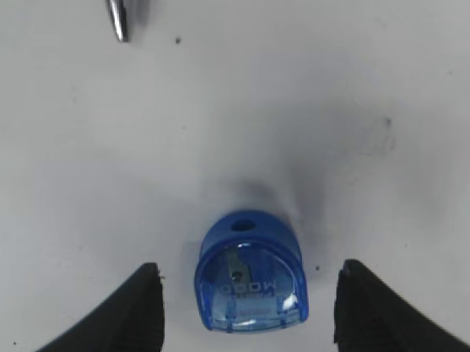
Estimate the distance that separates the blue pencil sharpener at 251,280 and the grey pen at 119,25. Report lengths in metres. Approximately 0.083 metres.
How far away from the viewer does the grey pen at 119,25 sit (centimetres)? Approximately 11.2 centimetres.
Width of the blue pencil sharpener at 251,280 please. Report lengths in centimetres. Approximately 3.4 centimetres.
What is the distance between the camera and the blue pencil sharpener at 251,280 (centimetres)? Approximately 13.1 centimetres.
